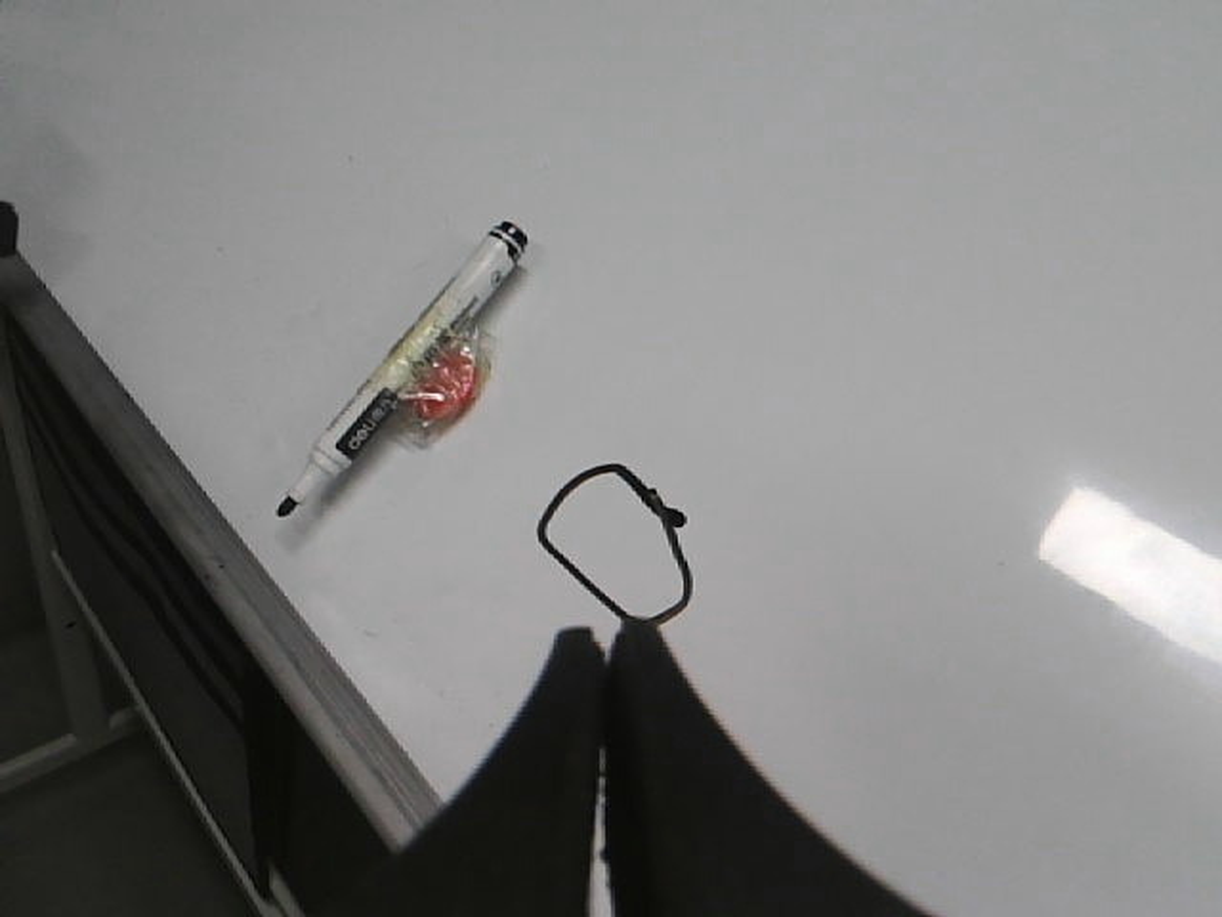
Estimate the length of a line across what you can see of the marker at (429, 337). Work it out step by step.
True span: about 13.9 cm
Edge pixels: (280, 514), (520, 230)
Apparent span = sqrt((520 - 280)^2 + (514 - 230)^2) = 372 px
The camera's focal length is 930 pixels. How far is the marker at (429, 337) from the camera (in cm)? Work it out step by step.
Depth = focal length * true span / apparent span = 930 * 13.9 / 372 = 34.8 cm
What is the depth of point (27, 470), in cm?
79.2
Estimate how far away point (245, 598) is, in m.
0.341
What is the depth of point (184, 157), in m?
0.469
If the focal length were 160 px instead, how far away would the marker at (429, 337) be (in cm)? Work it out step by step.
Depth = focal length * true span / apparent span = 160 * 13.9 / 372 = 6.0 cm
